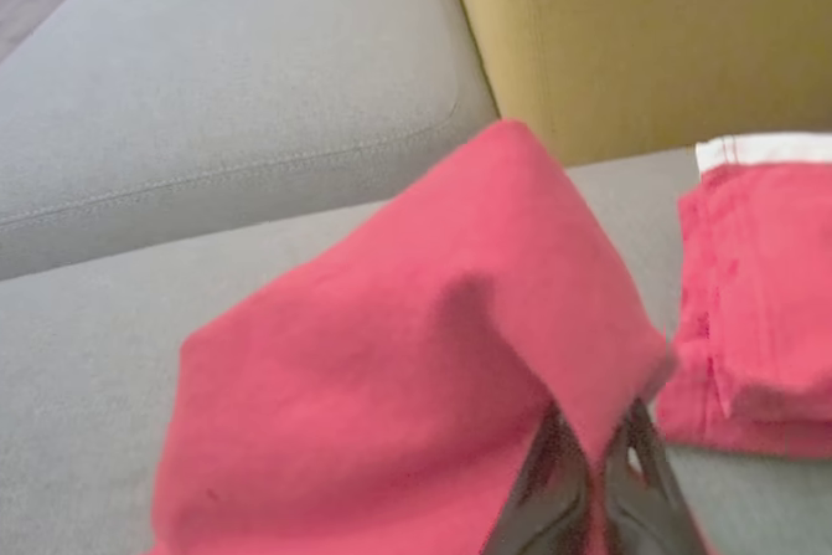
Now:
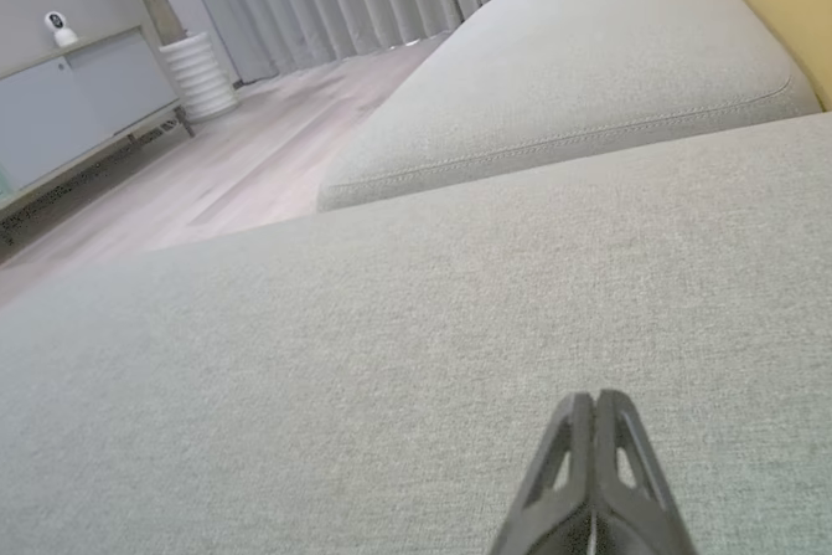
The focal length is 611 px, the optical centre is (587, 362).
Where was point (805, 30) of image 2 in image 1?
[477, 38]
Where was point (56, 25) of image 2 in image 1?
out of view
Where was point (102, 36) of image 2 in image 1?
out of view
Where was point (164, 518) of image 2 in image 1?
out of view
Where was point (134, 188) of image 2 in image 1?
out of view
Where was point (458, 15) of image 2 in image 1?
out of view
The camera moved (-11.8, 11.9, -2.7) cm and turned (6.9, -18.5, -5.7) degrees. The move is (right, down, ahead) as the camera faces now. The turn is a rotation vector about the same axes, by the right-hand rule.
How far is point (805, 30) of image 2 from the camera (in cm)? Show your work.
Same point in image 1: (477, 38)
Lens distortion: small
Corrected for the turn = (477, 38) rotated by (-6.9, 18.5, 5.7) degrees = (704, 128)
Disparity in x = 704 - 805 = -101 px
Pixels from centre = 704 - 587 = 117 px
Depth = (focal length * move right - pixels from centre * move ahead) / disparity = (611 * (-11.8) - 117 * (-2.7)) / (-101) = (-7209.8 - (-315.9)) / (-101) = -6893.9 / (-101) = 68.3 cm
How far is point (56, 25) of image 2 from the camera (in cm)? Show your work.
Same point in image 1: out of view, so can't triangulate
Depth ≈ 253.6 cm
